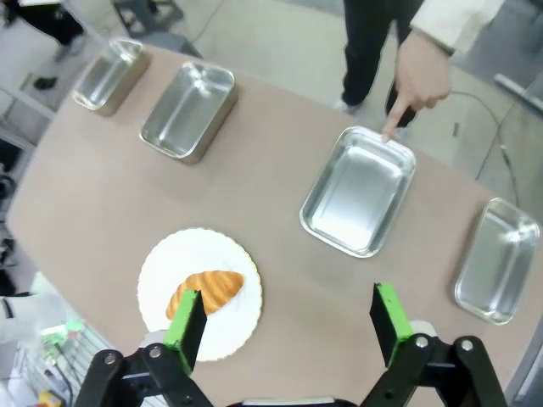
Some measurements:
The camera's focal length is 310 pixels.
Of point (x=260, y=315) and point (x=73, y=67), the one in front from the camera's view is point (x=260, y=315).
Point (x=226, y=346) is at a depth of 18.0 inches.
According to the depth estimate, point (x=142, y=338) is 19.4 inches from the camera.
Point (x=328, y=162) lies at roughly 17.9 inches from the camera.
